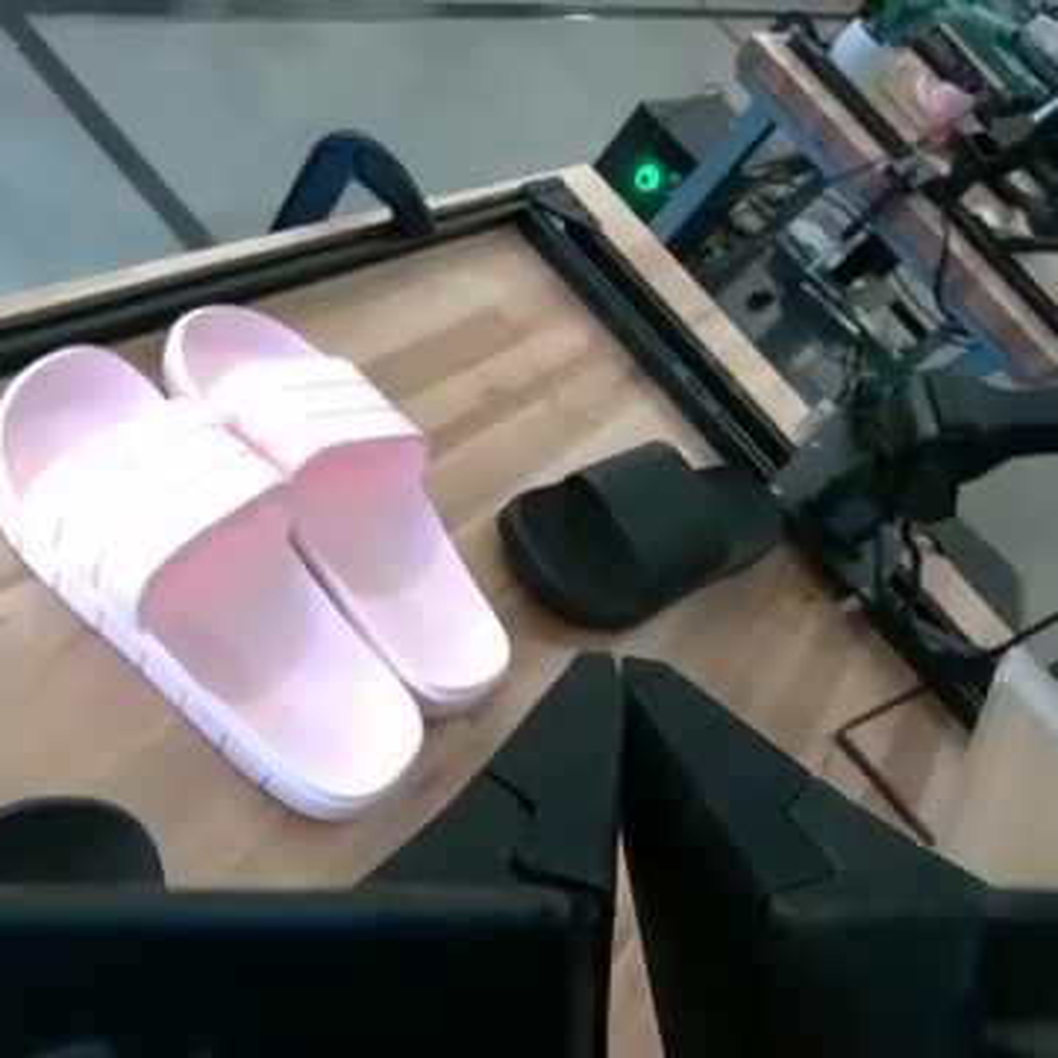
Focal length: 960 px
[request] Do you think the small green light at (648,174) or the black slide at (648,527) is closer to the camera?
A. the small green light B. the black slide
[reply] B
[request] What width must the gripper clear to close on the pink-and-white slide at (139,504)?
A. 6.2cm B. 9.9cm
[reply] B
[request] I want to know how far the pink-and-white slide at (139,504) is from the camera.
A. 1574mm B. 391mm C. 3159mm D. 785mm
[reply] B
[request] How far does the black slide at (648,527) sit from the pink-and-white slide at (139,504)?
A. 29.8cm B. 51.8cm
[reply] A
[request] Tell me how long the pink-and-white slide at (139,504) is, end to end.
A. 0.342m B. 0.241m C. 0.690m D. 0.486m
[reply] B
